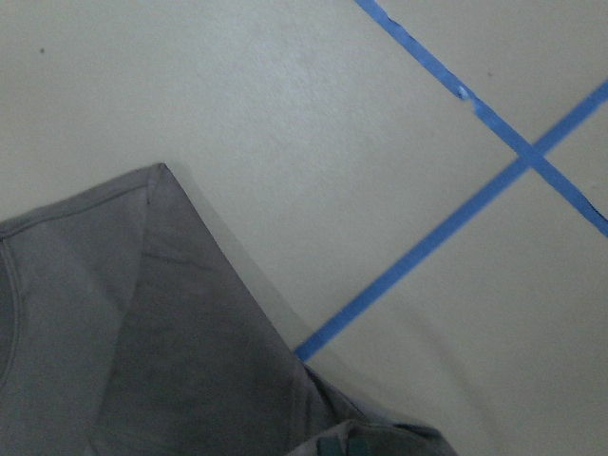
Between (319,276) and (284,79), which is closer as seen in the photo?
(319,276)

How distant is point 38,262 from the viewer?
32.7cm

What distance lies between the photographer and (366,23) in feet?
1.051

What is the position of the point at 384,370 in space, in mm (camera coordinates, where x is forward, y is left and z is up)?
(266, -48, -87)

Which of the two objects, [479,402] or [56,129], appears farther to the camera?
[56,129]

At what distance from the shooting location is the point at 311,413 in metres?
0.264

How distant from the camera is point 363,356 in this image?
10.61 inches

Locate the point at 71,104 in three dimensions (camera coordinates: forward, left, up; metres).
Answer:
(0.352, 0.187, 0.098)

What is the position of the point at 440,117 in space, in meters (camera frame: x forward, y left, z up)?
(0.296, -0.091, 0.074)

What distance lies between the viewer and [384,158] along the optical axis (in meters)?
0.298

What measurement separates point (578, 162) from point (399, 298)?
5.52 inches

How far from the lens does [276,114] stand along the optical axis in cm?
31.8

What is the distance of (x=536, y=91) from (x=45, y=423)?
0.400m

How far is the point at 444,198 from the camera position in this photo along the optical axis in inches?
11.23

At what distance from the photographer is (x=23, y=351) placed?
315 mm

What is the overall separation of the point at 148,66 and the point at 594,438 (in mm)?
389

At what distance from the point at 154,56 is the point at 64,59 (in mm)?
82

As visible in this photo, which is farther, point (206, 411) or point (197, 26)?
point (197, 26)

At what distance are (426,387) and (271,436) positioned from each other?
0.321 feet

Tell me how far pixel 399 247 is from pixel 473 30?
0.161 m

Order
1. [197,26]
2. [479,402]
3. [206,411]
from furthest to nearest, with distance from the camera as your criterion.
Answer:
1. [197,26]
2. [206,411]
3. [479,402]

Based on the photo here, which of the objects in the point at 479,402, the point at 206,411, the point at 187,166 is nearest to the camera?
the point at 479,402

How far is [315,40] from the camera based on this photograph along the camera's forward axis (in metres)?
0.325
